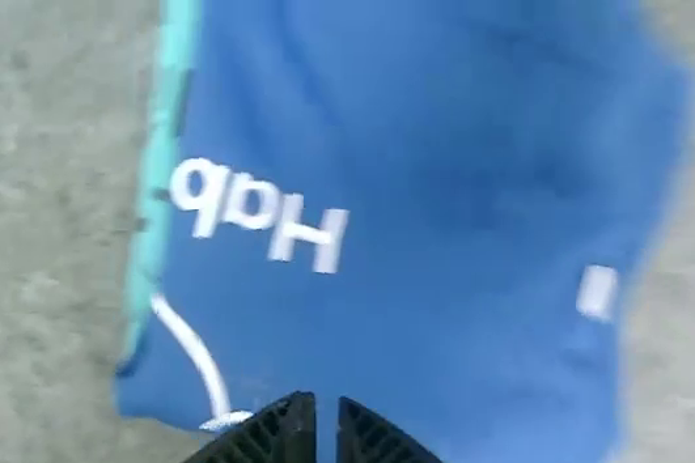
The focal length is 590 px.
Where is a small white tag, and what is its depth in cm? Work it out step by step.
Location: (600, 281)
Opposite edges: (592, 318), (602, 266)
Size in the image = √((602 - 592)² + (318 - 266)²) = 53 px
Physical size ≈ 2.0 cm
Distance = focal length × physical size / size in the image = 590 × 2.0 / 53 = 22.3 cm
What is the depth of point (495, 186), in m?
0.206
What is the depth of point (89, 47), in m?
0.182
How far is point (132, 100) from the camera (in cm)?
18.7
